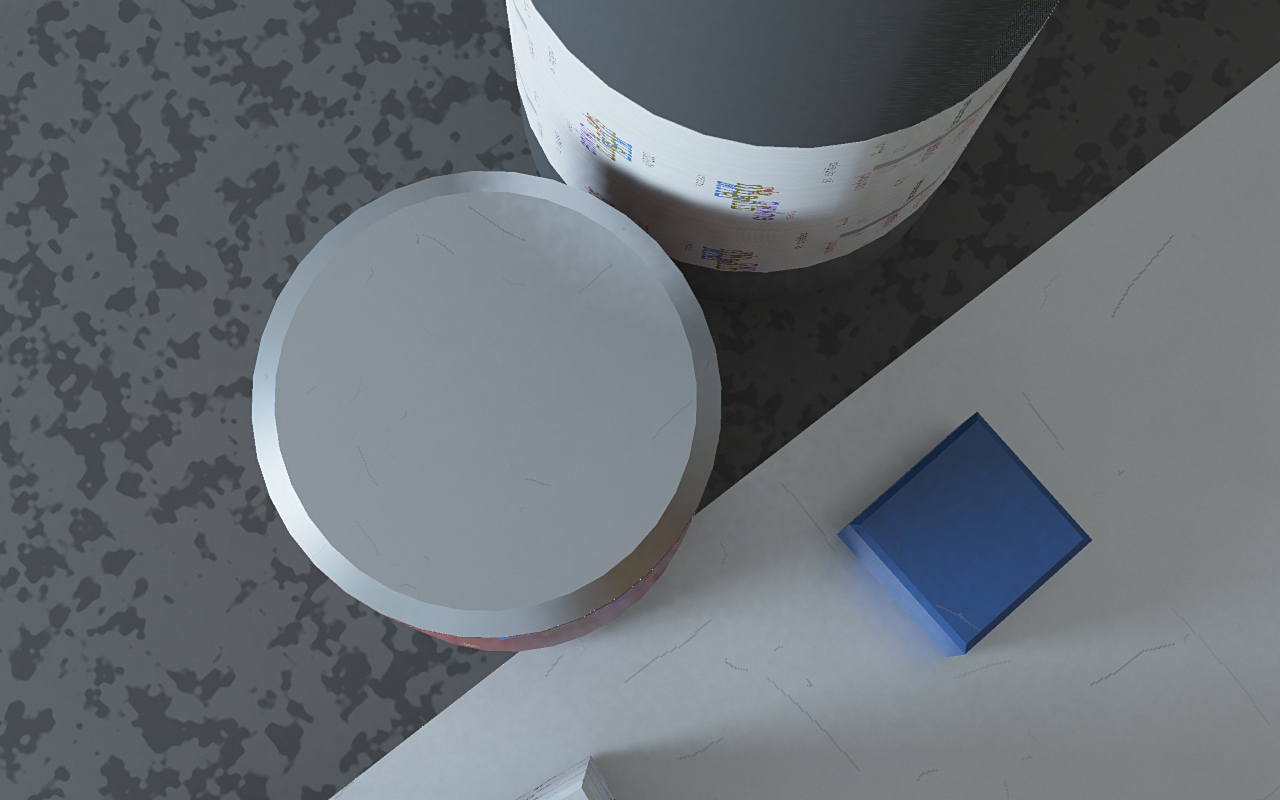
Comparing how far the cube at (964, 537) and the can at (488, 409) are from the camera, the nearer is the can.
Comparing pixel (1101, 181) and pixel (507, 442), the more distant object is pixel (1101, 181).
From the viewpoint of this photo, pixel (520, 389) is 44.6 centimeters away.
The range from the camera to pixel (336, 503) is 44.3 centimeters.
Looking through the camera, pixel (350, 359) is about 44.6 centimeters away.
